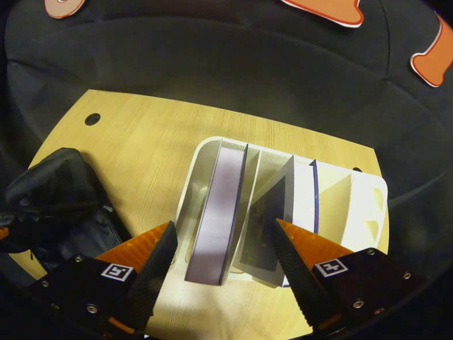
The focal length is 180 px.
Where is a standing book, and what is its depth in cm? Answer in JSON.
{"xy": [216, 215], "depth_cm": 14.9}
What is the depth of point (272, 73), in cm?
33.2
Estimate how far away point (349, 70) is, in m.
0.26
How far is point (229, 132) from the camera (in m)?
0.48
